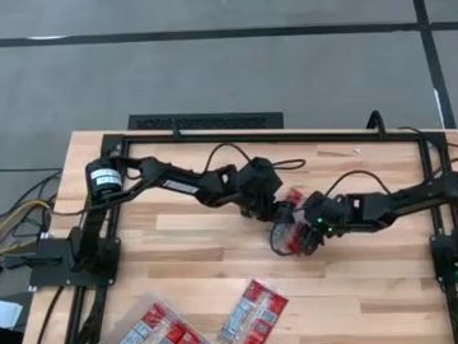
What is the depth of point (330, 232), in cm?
95.5
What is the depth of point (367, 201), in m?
0.847
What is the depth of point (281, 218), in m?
0.945
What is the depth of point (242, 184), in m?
0.930
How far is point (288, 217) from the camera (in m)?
0.950
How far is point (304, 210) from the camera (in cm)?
94.5
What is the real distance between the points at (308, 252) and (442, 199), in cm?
34.8
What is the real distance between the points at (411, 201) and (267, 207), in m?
0.361
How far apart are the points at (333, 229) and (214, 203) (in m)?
0.280
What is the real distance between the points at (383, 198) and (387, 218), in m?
0.042
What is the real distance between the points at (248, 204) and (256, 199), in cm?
2.2
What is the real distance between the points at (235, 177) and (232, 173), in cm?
1.2
